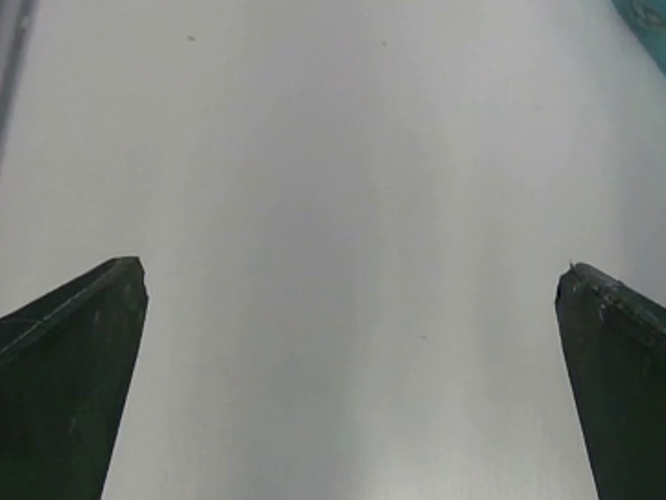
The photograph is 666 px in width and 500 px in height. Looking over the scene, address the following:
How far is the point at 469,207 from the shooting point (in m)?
0.483

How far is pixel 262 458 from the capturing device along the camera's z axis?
449 millimetres

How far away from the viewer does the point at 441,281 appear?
472 mm

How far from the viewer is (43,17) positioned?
20.30 inches

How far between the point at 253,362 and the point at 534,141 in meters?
0.241

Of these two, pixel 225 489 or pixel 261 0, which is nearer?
pixel 225 489

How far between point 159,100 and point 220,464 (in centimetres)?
24.6

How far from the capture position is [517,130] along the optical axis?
495 millimetres

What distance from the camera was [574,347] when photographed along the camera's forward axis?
13.8 centimetres

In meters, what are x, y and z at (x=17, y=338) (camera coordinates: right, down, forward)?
(-0.044, 0.012, 0.101)

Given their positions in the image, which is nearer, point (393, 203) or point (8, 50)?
point (393, 203)

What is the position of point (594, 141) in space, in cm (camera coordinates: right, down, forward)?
(18.2, -7.6, 49.3)

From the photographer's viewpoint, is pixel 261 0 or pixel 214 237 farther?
pixel 261 0

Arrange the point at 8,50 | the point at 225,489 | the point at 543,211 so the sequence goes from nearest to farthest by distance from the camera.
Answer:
the point at 225,489
the point at 543,211
the point at 8,50

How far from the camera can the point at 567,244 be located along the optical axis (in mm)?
477

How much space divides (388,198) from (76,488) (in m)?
0.381

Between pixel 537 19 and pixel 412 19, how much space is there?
0.092 m

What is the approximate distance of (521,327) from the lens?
465mm

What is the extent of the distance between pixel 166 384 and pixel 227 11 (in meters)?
0.265

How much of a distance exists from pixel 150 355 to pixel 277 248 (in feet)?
0.343

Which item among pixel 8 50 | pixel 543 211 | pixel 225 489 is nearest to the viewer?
pixel 225 489

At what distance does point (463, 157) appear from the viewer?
0.490 metres

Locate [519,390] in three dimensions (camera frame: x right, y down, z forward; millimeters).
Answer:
(117, 87, 457)
